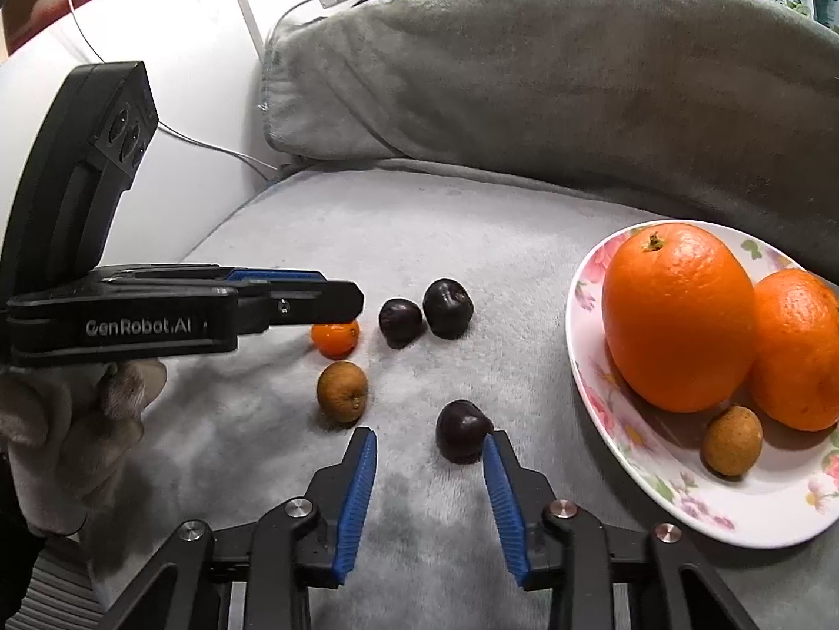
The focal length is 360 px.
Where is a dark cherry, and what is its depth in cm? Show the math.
Pixel: (462, 429)
Opposite edges: (448, 460), (474, 404)
Apparent span = √((474 − 448)² + (460 − 404)²) = 62 px
Real span ≈ 2.5 cm
Distance from the camera = focal length × real span / apparent span = 360 × 2.5 / 62 = 14.5 cm
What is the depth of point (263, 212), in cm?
37.1
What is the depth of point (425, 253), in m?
0.24
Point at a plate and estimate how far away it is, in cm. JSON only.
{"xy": [612, 447], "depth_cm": 10.2}
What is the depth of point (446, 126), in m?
0.29
